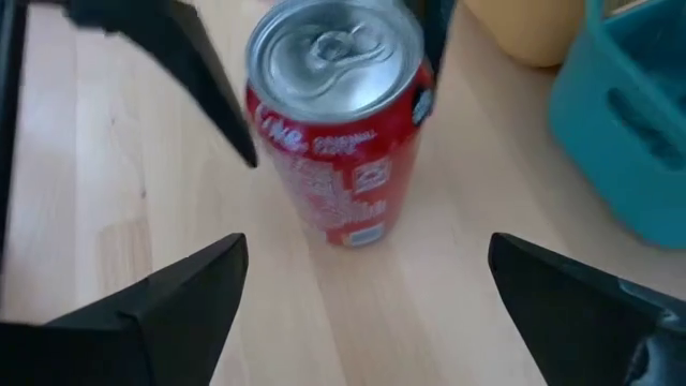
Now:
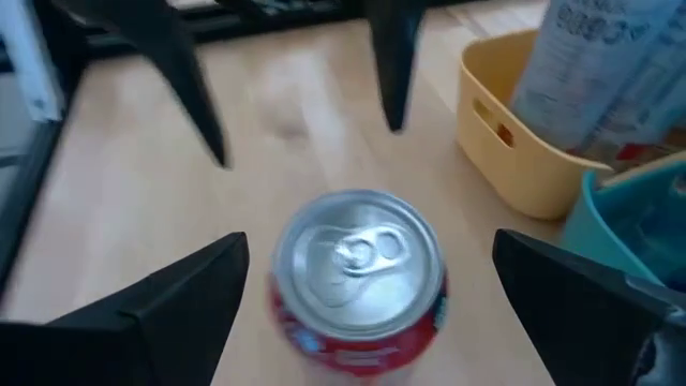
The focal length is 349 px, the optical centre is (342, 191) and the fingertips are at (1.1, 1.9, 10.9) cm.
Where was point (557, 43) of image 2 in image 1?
out of view
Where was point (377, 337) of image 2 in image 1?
[355, 118]
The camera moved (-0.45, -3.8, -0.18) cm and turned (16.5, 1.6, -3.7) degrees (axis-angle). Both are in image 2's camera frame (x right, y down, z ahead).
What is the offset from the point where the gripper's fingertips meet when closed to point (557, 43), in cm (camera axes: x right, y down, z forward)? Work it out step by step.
Same point in image 1: out of view, so can't triangulate
Depth by eye ≈ 19.5 cm
Right of the camera ≈ 12.2 cm
Down from the camera ≈ -8.4 cm
Offset = (right, down, depth) - fingertips = (12.2, -8.4, 19.5) - (1.1, 1.9, 10.9) = (11.1, -10.3, 8.6) cm
Would closing now pinch that exact spot? no
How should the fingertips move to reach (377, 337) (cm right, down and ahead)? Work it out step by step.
Same point in image 1: (355, 118)
Lens distortion: small
With the camera's turn undone = (355, 118) rotated by (-16.5, -1.6, 3.7) degrees = (346, 220)
Parallax in y = 220 - 337 = -117 px
Pixels from centre = 220 - 191 = 29 px
Depth = (focal length * move down - pixels from centre * move ahead) / parallax = (349 * (-3.8) - 29 * (-0.18)) / (-117) = (-1326.2 - (-5.22)) / (-117) = -1320.98 / (-117) = 11.3 cm
Right of the camera = (x - centre x) * depth / focal length = (377 - 342) * 11.3 / 349 = 1.1 cm
Down from the camera = (y - centre y) * depth / focal length = (337 - 191) * 11.3 / 349 = 4.7 cm
Offset = (right, down, depth) - fingertips = (1.1, 4.7, 11.3) - (1.1, 1.9, 10.9) = (0.0, 2.8, 0.4) cm
Would closing now pinch that exact spot? no
